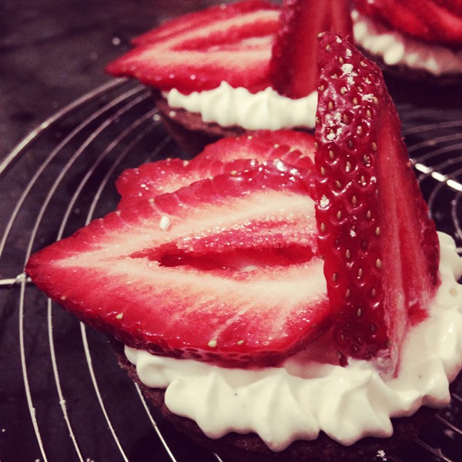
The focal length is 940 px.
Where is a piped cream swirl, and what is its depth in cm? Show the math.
Pixel: (247, 108)
Edges: (167, 100), (315, 114)
Apparent size = √((315 - 167)² + (114 - 100)²) = 149 px
True size ≈ 2.7 cm
Depth = focal length · true size / apparent size = 940 · 2.7 / 149 = 17.0 cm
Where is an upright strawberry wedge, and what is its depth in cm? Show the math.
Pixel: (368, 211)
Edges: (345, 40), (391, 373)
Apparent size = √((391 - 345)² + (373 - 40)²) = 336 px
True size ≈ 4.2 cm
Depth = focal length · true size / apparent size = 940 · 4.2 / 336 = 11.8 cm
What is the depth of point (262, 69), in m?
0.177
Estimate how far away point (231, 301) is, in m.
0.123
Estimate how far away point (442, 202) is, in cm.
18.2
